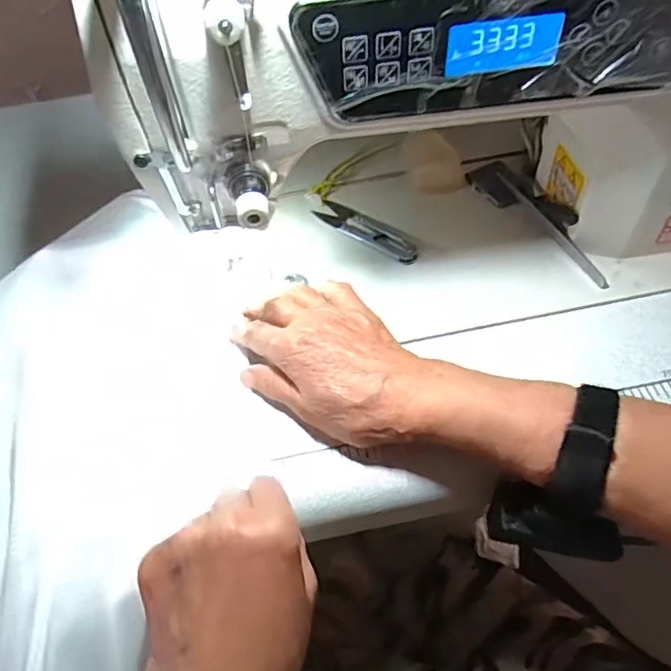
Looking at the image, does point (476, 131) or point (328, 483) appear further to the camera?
point (476, 131)

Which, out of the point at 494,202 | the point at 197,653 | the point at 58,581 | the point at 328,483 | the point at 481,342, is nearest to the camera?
the point at 197,653

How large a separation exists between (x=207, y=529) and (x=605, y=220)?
333 mm

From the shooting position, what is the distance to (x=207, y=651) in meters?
0.237

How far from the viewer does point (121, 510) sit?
1.021 feet

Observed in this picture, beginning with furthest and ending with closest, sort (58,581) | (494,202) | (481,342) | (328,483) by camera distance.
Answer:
1. (494,202)
2. (481,342)
3. (328,483)
4. (58,581)

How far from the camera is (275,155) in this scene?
31.5cm

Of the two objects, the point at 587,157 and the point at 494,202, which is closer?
the point at 587,157

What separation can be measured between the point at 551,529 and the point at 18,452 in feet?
0.954

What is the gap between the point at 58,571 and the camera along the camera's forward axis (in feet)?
0.941

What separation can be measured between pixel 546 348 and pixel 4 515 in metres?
0.338

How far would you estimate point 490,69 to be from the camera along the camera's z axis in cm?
28.8

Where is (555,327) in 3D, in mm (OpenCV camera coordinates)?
(152, -5, 395)

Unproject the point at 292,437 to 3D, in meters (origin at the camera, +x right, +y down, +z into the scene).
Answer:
(-0.027, 0.064, 0.357)

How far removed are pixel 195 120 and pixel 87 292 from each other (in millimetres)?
141

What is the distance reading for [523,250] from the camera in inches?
16.93

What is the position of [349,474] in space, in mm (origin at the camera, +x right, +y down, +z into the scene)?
(8, 83, 342)

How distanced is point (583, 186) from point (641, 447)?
0.198m

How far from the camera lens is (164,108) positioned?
0.838ft

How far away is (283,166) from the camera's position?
1.091 feet

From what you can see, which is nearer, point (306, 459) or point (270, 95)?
point (270, 95)

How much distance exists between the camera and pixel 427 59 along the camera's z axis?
0.277 metres

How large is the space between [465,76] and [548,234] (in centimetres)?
18.0
